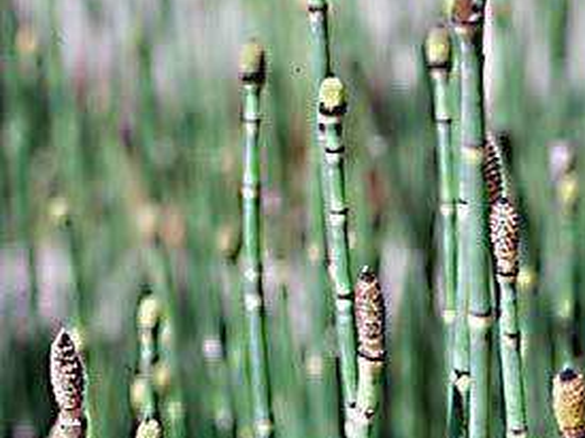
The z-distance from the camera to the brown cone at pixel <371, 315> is 671 mm.
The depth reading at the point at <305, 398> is 1024 mm.
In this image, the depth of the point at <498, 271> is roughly 669 mm.
